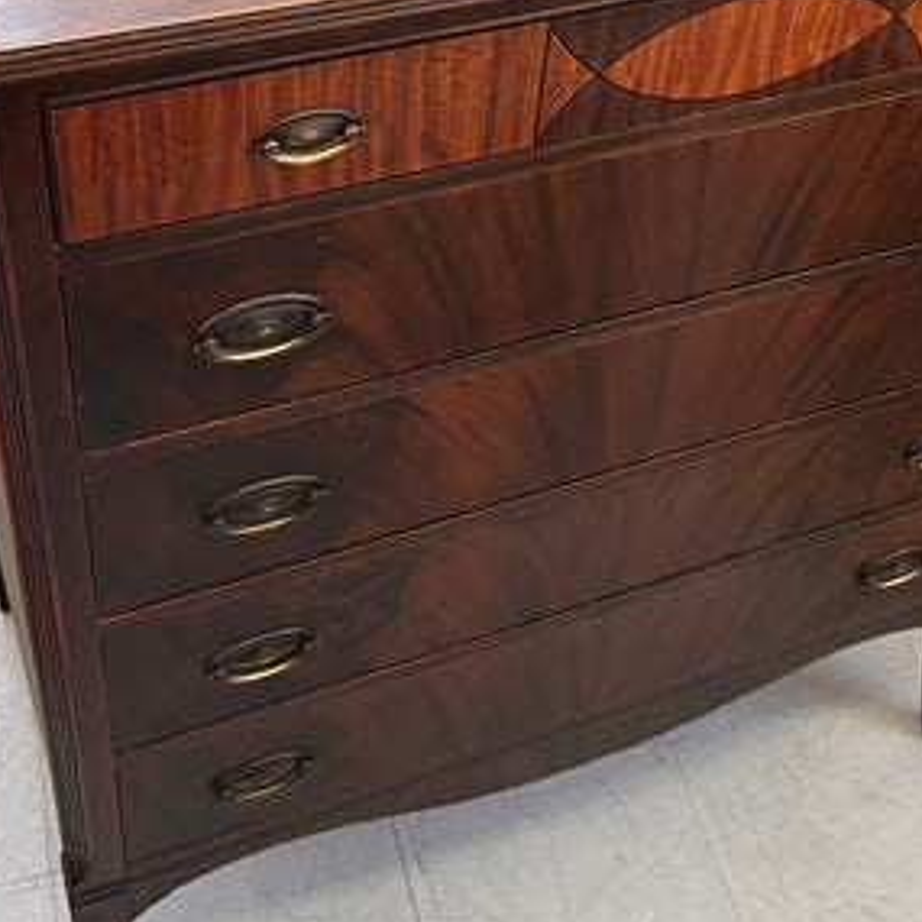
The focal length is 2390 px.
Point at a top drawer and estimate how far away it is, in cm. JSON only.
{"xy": [645, 63], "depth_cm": 151.9}
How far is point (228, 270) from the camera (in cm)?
149.2
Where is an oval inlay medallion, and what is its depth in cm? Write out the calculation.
Location: (748, 43)
Endpoints: (609, 79), (888, 11)
Size in pixels = √((888 - 609)² + (79 - 11)²) = 287 px
Real size ≈ 18.5 cm
Distance from the camera = focal length · real size / size in pixels = 2390 · 18.5 / 287 = 154.1 cm
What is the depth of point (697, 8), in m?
1.50
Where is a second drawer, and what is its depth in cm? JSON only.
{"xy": [603, 237], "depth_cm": 161.2}
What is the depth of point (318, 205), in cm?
148.9
